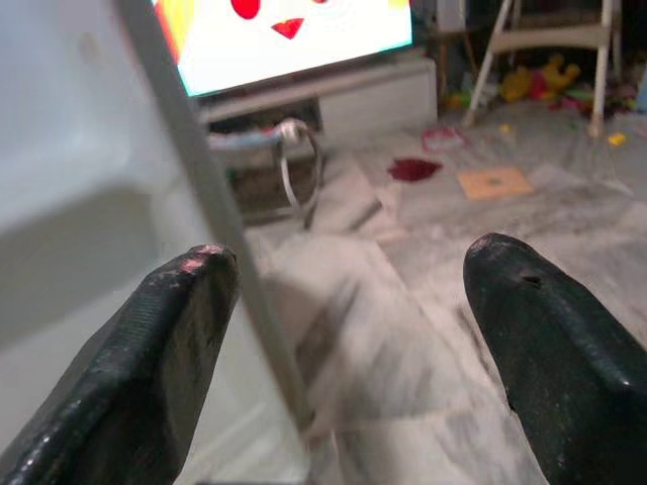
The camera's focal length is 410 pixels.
[request] Estimate the camera's range to the surface at <417, 418>. Report lengths in centimeters. Answer in JSON.
[reply] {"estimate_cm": 76.9}
[request] How far into the scene is the surface at <414, 366>, counting from the camera? Report lengths in centimeters. Answer in JSON.
[reply] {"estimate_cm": 85.9}
[request] which of the surface at <407, 264> and the surface at <490, 249> does the camera see from farther away
Answer in JSON.
[reply] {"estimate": "surface at <407, 264>"}
[request] Taking the surface at <168, 356> as the closer one, how much farther is the surface at <329, 310>? Report lengths in centimeters. Answer in JSON.
[reply] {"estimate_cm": 97.8}
[request] how far away is the surface at <417, 418> from the surface at <329, 310>
Report lengths in centimeters. Answer in JSON.
[reply] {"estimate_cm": 35.4}
